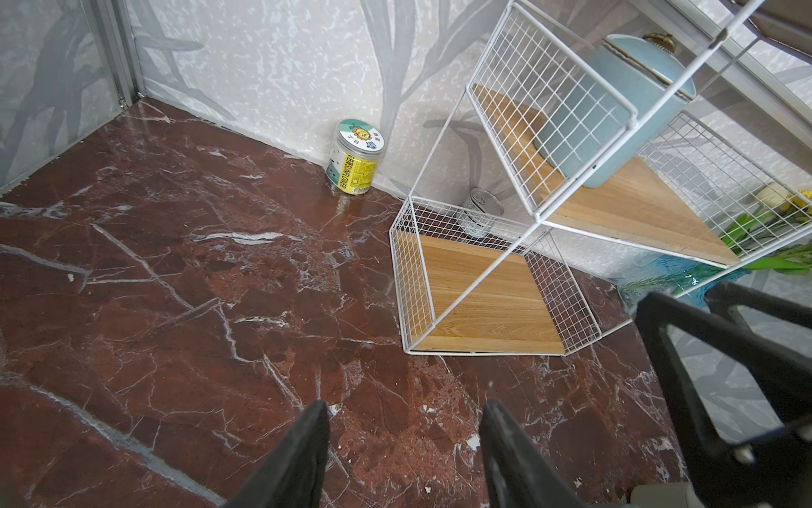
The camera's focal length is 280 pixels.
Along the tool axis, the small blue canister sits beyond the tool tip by 15.9 cm.
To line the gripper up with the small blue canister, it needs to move 15.3 cm right.
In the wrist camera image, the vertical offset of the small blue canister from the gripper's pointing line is 10.8 cm up.
